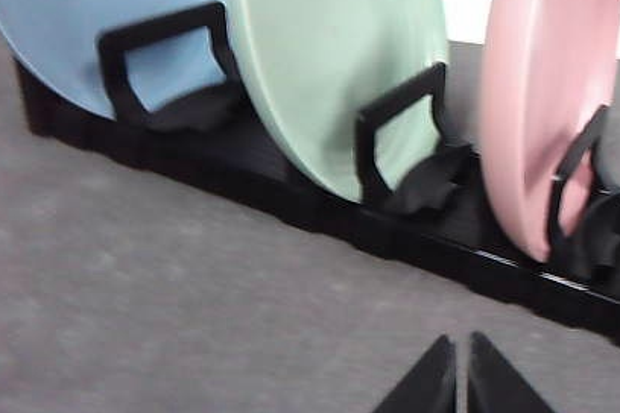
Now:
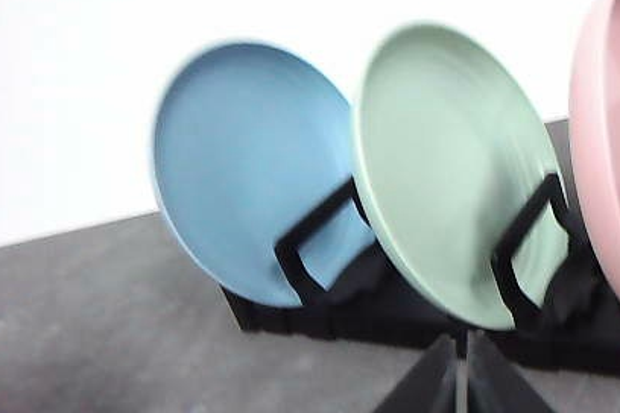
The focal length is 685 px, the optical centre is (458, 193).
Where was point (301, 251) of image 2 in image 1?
[130, 61]
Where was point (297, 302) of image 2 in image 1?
[108, 114]
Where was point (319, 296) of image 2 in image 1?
[137, 116]
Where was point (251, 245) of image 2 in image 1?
[71, 32]
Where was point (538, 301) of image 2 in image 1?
[393, 185]
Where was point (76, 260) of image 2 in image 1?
out of view
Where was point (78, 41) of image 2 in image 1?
out of view
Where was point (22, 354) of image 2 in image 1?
out of view
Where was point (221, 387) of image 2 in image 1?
out of view
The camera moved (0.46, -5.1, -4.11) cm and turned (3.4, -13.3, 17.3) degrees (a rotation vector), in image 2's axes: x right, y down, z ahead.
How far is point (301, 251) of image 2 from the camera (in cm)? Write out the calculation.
Same point in image 1: (130, 61)
Lens distortion: small
Without the rotation = (130, 61) rotated by (-3.4, 13.3, -17.3) degrees = (292, 183)
Shift in y = 183 - 251 = -68 px
Pixels from centre = 183 - 193 = -10 px
Depth = (focal length * move down - pixels from centre * move ahead) / shift = (685 * (-5.1) - (-10) * (-4.11)) / (-68) = (-3493.5 - 41.1) / (-68) = -3534.6 / (-68) = 52.0 cm
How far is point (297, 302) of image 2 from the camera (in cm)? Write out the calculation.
Same point in image 1: (108, 114)
Lens distortion: small
Without the rotation = (108, 114) rotated by (-3.4, 13.3, -17.3) degrees = (287, 235)
Shift in y = 235 - 302 = -67 px
Pixels from centre = 235 - 193 = 42 px
Depth = (focal length * move down - pixels from centre * move ahead) / shift = (685 * (-5.1) - 42 * (-4.11)) / (-67) = (-3493.5 - (-172.62)) / (-67) = -3320.88 / (-67) = 49.6 cm
